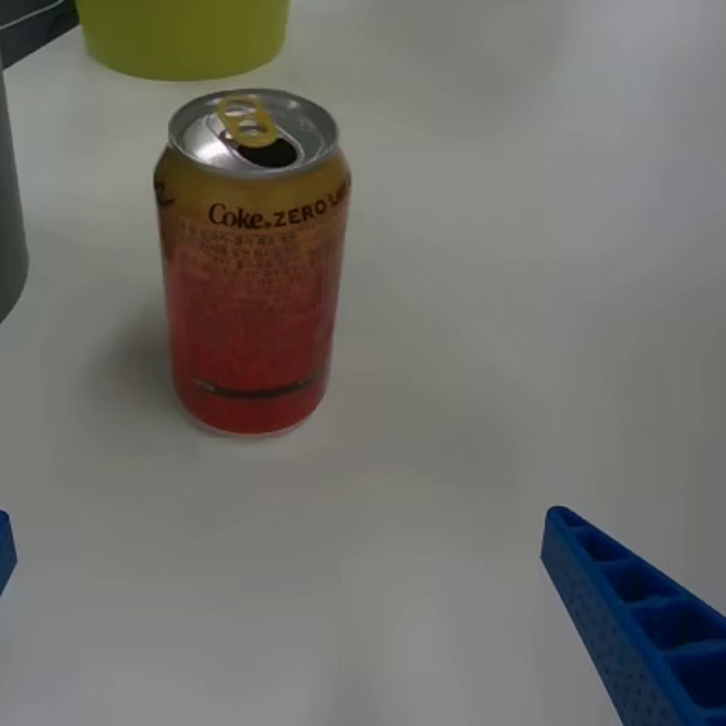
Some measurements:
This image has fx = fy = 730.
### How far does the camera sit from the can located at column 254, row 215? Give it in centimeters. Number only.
22.1

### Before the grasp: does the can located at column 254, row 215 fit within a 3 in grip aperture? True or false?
true

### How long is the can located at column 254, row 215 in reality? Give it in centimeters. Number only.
13.0

